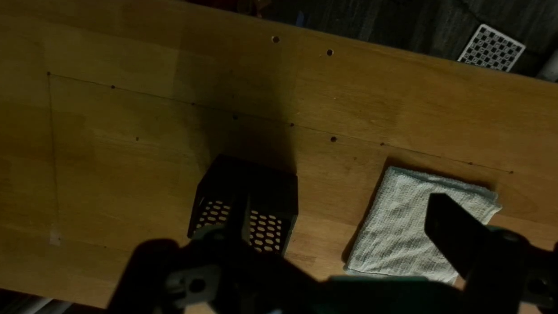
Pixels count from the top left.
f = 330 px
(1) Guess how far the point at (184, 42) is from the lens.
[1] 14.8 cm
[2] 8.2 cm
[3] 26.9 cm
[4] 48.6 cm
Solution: [4]
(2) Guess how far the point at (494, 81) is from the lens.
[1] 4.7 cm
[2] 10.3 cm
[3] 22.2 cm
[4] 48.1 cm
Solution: [4]
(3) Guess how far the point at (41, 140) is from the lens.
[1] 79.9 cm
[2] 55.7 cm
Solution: [2]
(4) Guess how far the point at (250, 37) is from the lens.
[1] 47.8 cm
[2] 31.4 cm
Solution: [1]
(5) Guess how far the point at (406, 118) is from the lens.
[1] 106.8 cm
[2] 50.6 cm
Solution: [2]
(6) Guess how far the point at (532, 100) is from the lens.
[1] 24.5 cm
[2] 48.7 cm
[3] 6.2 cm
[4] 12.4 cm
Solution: [2]
